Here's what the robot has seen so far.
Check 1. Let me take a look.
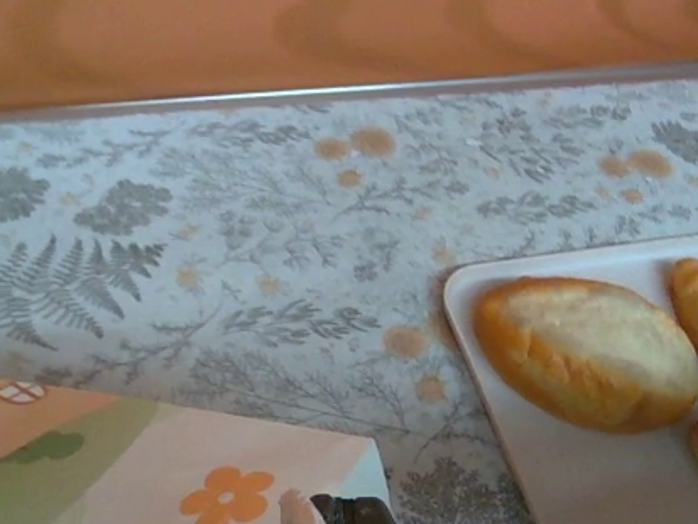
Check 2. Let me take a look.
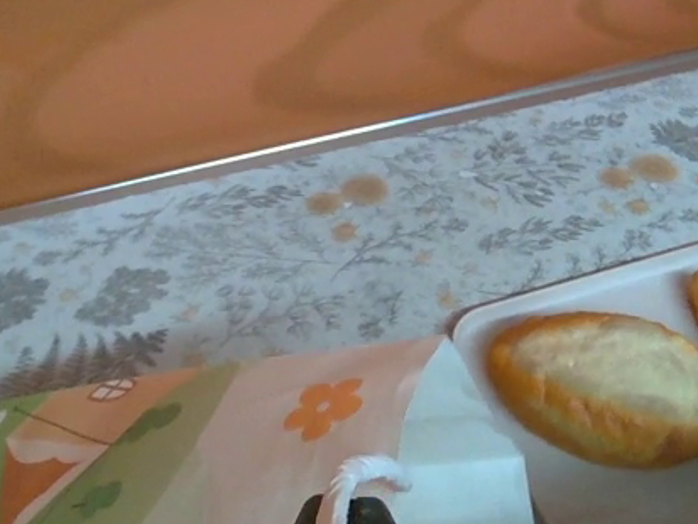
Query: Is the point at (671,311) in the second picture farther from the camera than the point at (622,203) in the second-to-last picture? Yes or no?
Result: No.
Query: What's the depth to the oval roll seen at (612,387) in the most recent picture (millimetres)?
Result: 382 millimeters.
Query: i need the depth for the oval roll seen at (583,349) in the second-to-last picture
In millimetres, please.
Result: 402 millimeters.
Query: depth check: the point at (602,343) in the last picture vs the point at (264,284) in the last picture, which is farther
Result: The point at (264,284) in the last picture.
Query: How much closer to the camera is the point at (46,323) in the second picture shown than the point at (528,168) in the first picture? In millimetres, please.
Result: 112 millimeters.
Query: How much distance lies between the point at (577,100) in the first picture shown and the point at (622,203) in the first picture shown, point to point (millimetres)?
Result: 145 millimeters.
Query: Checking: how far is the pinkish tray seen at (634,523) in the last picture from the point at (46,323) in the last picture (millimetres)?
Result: 419 millimeters.
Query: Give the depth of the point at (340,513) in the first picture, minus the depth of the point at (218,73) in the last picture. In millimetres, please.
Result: -495 millimeters.
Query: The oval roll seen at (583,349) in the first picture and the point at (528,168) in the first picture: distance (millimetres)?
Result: 235 millimeters.
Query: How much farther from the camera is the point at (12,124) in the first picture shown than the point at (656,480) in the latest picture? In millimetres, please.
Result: 148 millimeters.
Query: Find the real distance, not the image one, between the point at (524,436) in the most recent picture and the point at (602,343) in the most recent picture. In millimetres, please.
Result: 77 millimeters.
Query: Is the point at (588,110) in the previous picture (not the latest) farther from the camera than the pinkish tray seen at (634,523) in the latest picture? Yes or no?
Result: Yes.
